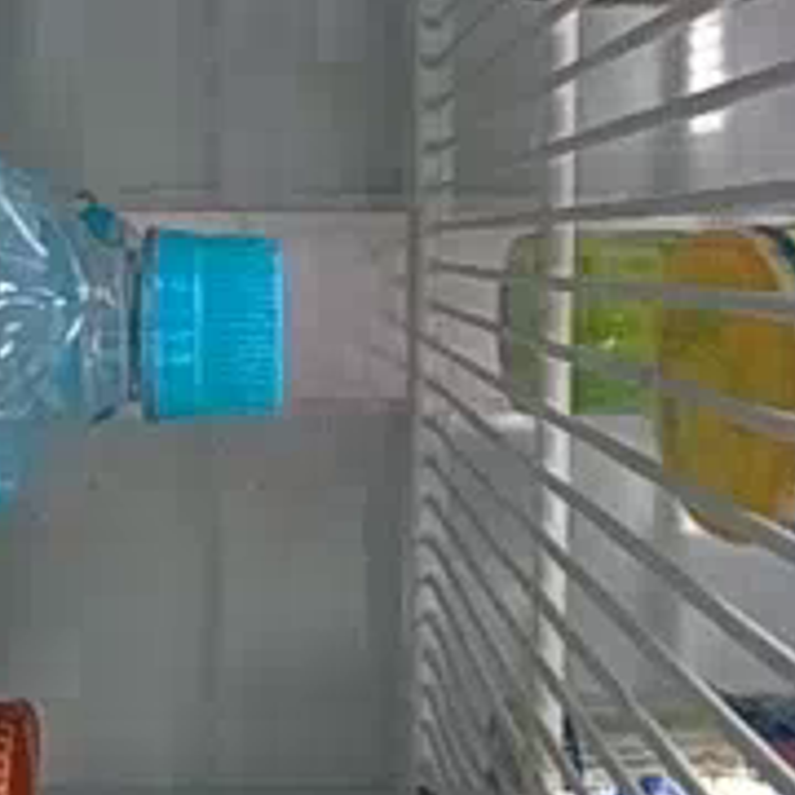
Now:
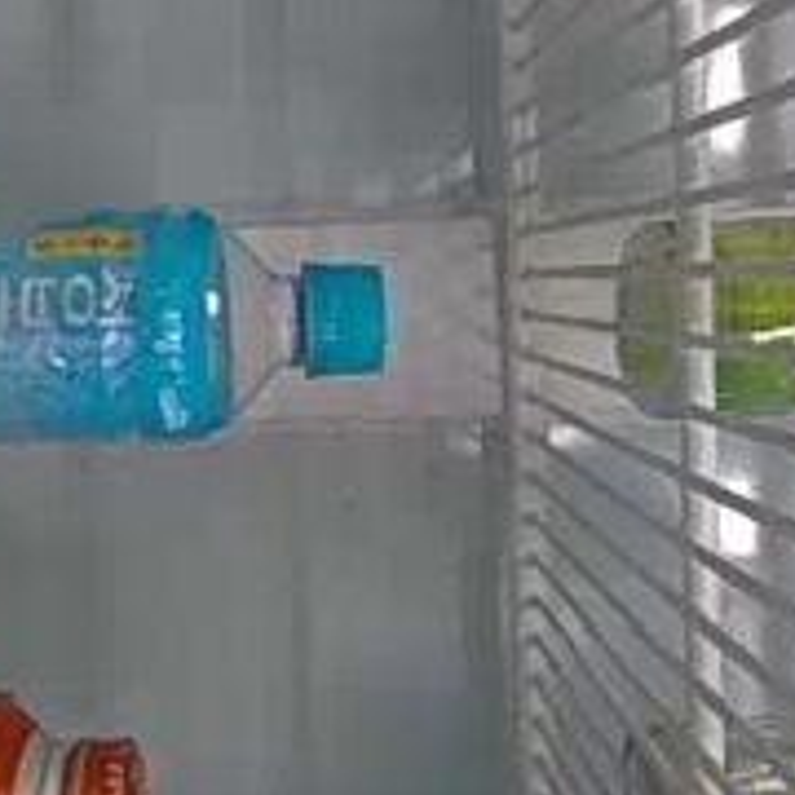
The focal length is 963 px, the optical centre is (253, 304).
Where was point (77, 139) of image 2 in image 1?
[7, 119]
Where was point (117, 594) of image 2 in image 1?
[35, 561]
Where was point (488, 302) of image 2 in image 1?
[400, 293]
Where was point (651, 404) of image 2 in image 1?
[519, 402]
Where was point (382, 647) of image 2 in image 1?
[288, 618]
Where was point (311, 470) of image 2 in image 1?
[226, 448]
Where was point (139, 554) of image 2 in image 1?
[57, 524]
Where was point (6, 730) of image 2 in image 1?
out of view
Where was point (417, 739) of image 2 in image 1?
[318, 705]
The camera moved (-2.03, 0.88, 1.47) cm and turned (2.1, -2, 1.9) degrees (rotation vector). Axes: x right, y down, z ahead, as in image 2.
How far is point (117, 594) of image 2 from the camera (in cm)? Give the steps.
Same point in image 1: (35, 561)
Lens distortion: small
Corrected for the turn = (35, 561) rotated by (-2.1, 2, -1.9) degrees = (77, 604)
Shift in x = 77 - 117 = -40 px
Pixels from centre = 77 - 253 = -176 px
Depth = (focal length × move right - pixels from centre × move ahead) / shift = (963 × (-2.03) - (-176) × 1.47) / (-40) = (-1954.89 - (-258.72)) / (-40) = -1696.17 / (-40) = 42.4 cm
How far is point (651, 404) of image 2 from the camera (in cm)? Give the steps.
Same point in image 1: (519, 402)
Lens distortion: small
Corrected for the turn = (519, 402) rotated by (-2.1, 2, -1.9) degrees = (561, 429)
Shift in x = 561 - 651 = -90 px
Pixels from centre = 561 - 253 = 308 px
Depth = (focal length × move right - pixels from centre × move ahead) / shift = (963 × (-2.03) - 308 × 1.47) / (-90) = (-1954.89 - 452.76) / (-90) = -2407.65 / (-90) = 26.8 cm
